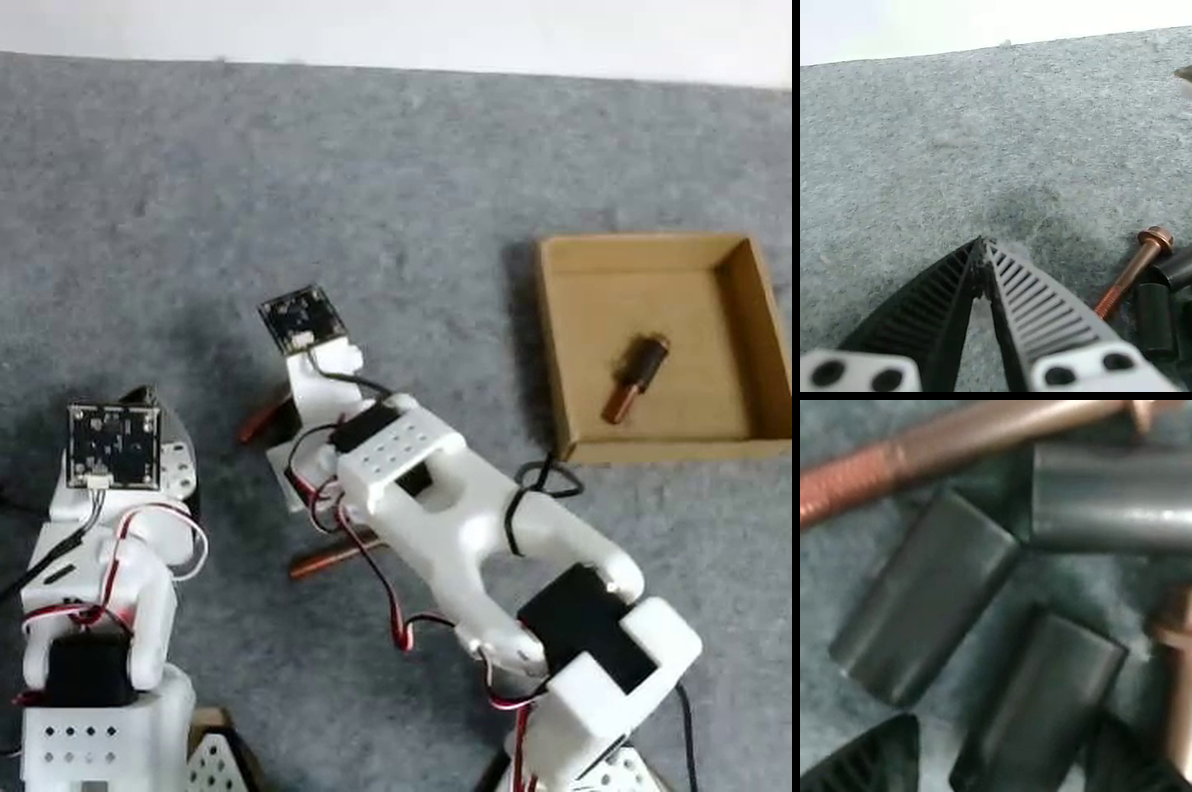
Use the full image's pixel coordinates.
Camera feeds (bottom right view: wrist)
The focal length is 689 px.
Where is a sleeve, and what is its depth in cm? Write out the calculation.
Location: (1039, 717)
Edge pixels: (993, 700), (1079, 744)
Span in the image = √((1079 − 993)² + (744 − 700)²) = 97 px
Real span ≈ 1.5 cm
Depth = focal length × real span ÷ span in the image = 689 × 1.5 ÷ 97 = 10.7 cm
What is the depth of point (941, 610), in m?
0.105
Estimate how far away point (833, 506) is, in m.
0.112
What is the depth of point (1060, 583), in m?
0.115
